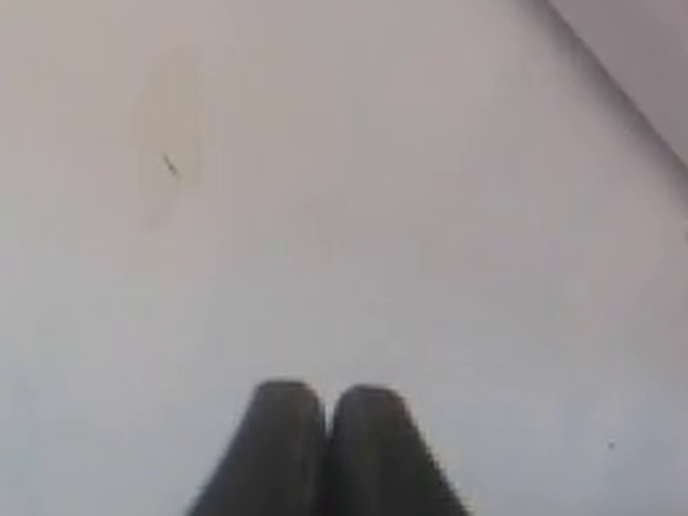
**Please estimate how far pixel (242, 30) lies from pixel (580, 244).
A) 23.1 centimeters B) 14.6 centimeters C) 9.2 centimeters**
B) 14.6 centimeters

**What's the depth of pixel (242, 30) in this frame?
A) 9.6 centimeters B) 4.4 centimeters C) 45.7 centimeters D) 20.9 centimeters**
C) 45.7 centimeters

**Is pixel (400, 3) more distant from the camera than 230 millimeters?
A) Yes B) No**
A) Yes

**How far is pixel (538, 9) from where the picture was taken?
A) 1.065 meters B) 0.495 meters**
B) 0.495 meters

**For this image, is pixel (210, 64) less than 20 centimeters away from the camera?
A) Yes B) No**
B) No

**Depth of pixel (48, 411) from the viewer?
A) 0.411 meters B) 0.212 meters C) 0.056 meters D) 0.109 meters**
A) 0.411 meters

